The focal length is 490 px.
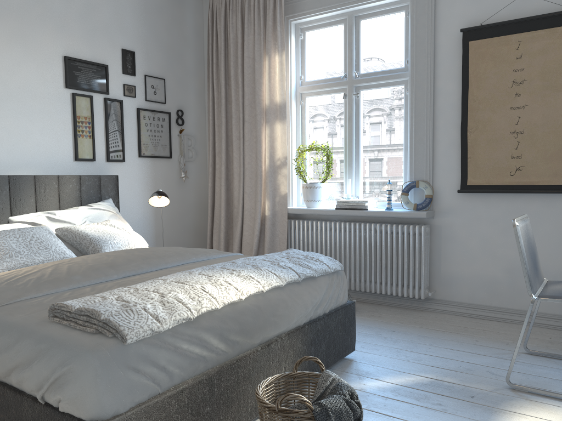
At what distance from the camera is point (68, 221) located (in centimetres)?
328

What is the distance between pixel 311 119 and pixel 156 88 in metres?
1.39

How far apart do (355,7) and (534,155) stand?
70.1 inches

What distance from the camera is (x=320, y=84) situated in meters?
4.15

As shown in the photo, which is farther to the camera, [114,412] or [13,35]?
[13,35]

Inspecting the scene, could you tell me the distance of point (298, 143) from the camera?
170 inches

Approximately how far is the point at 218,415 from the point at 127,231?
182 cm

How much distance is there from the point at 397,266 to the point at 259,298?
6.42 feet

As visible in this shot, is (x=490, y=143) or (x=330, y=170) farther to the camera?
(x=330, y=170)

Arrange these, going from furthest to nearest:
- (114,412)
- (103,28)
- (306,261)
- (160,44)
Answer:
(160,44) → (103,28) → (306,261) → (114,412)

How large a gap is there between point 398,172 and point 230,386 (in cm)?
254

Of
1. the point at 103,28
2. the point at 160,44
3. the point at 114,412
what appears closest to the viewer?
the point at 114,412

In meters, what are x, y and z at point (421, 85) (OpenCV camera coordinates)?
(1.03, -0.99, 3.57)

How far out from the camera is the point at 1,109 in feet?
10.5

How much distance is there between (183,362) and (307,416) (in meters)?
0.44

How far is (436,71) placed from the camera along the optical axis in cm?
353

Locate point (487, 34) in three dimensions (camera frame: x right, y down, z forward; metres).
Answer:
(1.39, -1.25, 3.27)

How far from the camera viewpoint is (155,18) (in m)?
4.25

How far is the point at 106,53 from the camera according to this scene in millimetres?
3851

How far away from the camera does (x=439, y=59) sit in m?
3.50

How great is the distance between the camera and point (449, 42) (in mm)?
3458

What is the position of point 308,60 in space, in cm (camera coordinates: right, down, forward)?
(24, -139, 425)

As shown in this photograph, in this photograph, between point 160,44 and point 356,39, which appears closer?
point 356,39
